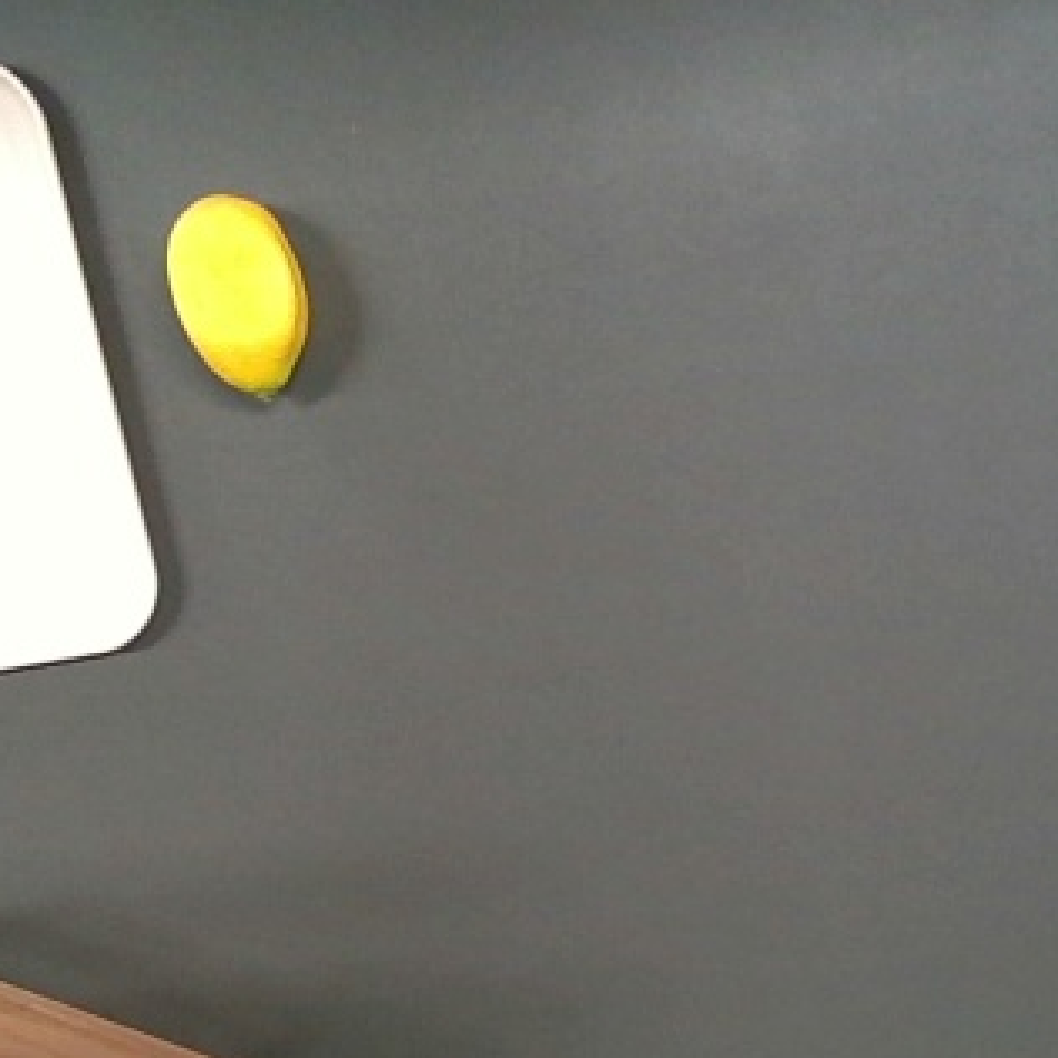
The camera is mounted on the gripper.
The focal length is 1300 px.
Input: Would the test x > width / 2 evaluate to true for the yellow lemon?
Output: no
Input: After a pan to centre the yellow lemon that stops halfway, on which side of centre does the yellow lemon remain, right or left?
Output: left
